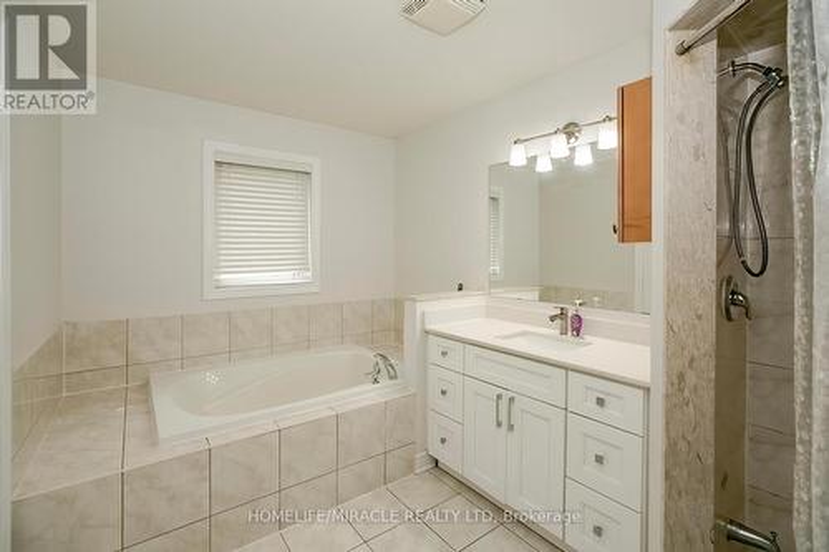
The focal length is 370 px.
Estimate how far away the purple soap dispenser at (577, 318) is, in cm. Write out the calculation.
Edges: (576, 299), (576, 337)
Physical size ≈ 20.6 cm
Size in pixels = 337 - 299 = 38 px
Distance = focal length * physical size / size in pixels = 370 * 20.6 / 38 = 200.6 cm
